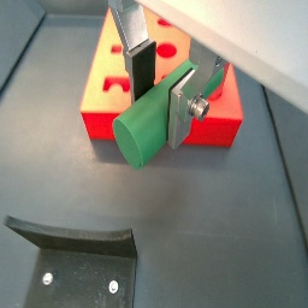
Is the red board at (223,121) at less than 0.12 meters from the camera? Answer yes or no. No.
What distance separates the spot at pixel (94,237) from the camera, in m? That's 0.182 meters.
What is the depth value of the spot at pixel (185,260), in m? Somewhere near 0.227 meters.
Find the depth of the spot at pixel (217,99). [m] Estimated at 0.272 meters.
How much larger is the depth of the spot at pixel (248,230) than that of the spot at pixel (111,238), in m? Estimated 0.064 meters.
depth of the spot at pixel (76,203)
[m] Its depth is about 0.259 meters.
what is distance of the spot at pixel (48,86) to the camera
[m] Around 0.359 meters.
